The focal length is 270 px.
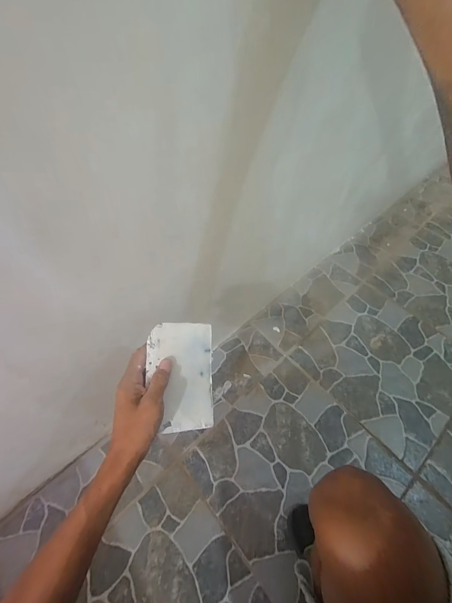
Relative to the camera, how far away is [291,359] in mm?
789

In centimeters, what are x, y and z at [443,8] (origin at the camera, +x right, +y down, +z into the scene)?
(16.2, -21.8, 19.9)

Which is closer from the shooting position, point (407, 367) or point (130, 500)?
point (130, 500)

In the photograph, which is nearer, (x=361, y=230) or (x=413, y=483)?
(x=413, y=483)

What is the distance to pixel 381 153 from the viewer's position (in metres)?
0.72

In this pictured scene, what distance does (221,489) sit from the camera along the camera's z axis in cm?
63.0

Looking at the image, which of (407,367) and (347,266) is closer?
(407,367)

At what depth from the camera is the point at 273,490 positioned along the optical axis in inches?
24.45

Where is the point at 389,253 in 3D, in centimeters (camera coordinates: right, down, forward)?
(59.7, -17.6, 97.7)

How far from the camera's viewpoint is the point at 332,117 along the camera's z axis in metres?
0.48

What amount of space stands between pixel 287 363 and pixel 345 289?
340 mm

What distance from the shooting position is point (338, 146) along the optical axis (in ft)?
1.84

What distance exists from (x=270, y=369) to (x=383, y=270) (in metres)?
0.55

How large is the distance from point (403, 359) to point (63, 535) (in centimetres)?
85.1

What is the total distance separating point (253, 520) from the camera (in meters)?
0.59

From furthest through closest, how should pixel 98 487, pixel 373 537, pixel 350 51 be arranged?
pixel 350 51 → pixel 98 487 → pixel 373 537

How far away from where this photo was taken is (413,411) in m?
0.70

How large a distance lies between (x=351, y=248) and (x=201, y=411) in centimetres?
88.1

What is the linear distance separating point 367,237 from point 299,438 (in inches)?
30.72

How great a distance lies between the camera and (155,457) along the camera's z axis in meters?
0.67

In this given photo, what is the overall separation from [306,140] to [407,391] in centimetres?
68.6

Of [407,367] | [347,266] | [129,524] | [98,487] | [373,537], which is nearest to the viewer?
[373,537]

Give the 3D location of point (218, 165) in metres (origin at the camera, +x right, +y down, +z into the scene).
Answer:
(-0.011, -0.188, 0.369)
